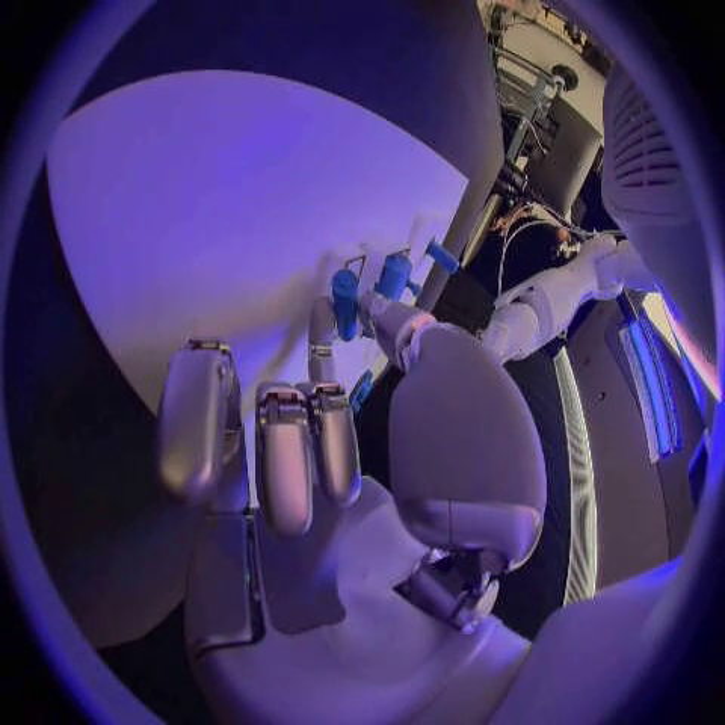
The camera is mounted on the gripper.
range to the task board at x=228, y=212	0.056 m.
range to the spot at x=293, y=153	0.062 m.
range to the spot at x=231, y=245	0.065 m.
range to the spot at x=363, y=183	0.101 m.
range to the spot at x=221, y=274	0.067 m.
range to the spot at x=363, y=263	0.125 m.
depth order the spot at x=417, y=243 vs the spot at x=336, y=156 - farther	The spot at x=417, y=243.
